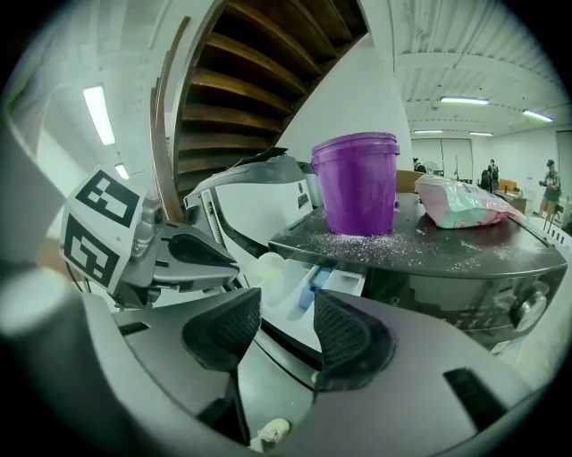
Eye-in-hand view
What is the distance between the camera and the spot at pixel x=312, y=190? Give it in millimetres.
Answer: Approximately 1135 millimetres
distance from camera to the spot at pixel x=283, y=332? Give it in millimetres.
Answer: Approximately 134 millimetres
Give me the range from the camera to the spot at pixel x=227, y=323. Give it in millimetres.
Answer: Approximately 60 millimetres
Which is nearer in depth, the spot at pixel x=190, y=129 or the spot at pixel x=325, y=252?
Answer: The spot at pixel x=325, y=252
Camera-wise, the spot at pixel x=288, y=264 or the spot at pixel x=276, y=138, which is closer?
Answer: The spot at pixel x=288, y=264
So how far is the spot at pixel x=288, y=264 from the spot at pixel x=227, y=323? Give it in millimetres.
Answer: Approximately 219 millimetres
